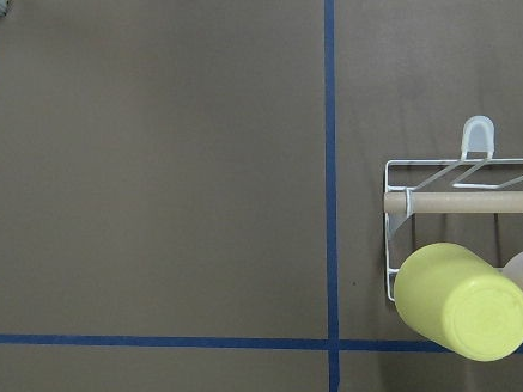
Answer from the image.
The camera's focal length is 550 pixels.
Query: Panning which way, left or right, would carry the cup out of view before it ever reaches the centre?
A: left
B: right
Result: A
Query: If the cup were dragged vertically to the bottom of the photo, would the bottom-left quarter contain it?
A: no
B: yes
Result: A
